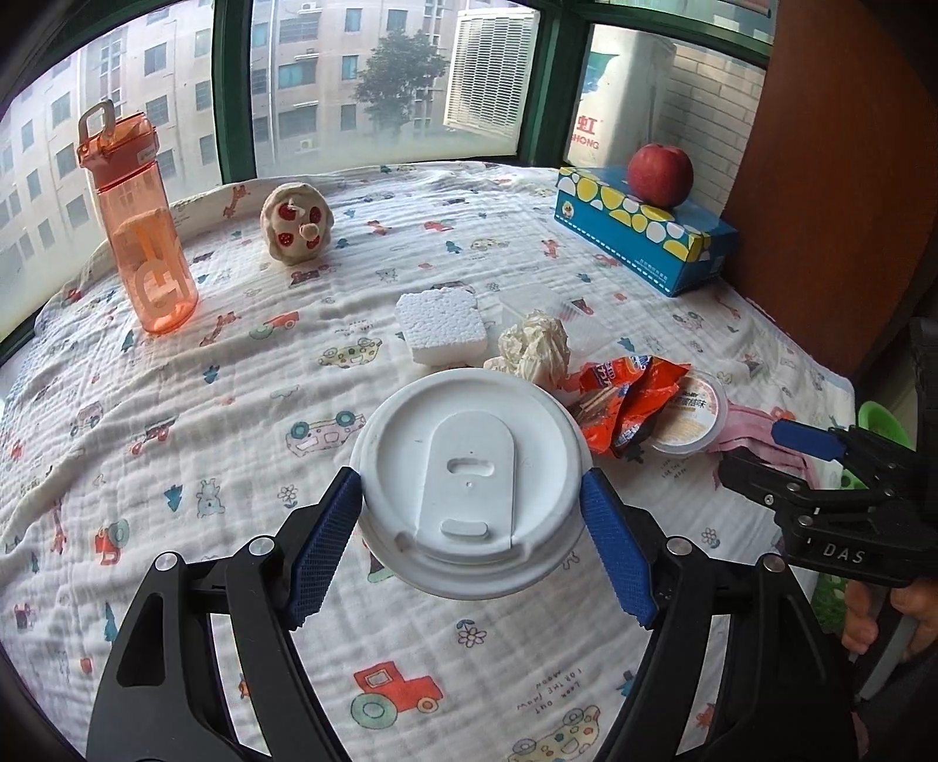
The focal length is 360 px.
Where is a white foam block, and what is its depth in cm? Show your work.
Position in the image: (441, 321)
Endpoints: (403, 333), (481, 320)
Size in pixels = sqrt((481 - 403)^2 + (333 - 320)^2) = 79 px
Real size ≈ 5.8 cm
Distance from the camera = focal length * real size / size in pixels = 360 * 5.8 / 79 = 26.4 cm
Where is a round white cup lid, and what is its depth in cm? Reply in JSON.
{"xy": [470, 461], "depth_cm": 11.9}
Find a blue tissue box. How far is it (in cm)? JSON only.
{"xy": [675, 249], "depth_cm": 33.2}
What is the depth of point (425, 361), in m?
0.25
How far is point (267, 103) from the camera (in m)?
0.35
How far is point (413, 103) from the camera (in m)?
0.50
